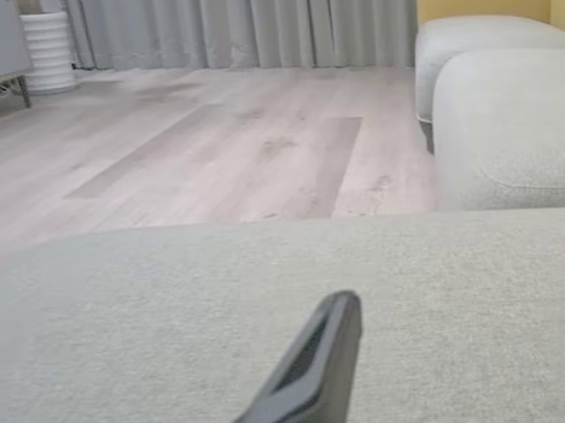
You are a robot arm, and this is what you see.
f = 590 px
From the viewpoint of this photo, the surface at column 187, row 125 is 246.2 cm away.
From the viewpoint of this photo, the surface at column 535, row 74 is 106.2 cm away.
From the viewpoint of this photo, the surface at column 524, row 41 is 170.0 cm away.
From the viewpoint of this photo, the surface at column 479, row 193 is 66.1 cm away.
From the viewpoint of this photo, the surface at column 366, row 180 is 169.2 cm away.
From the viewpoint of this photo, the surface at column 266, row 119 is 246.2 cm away.
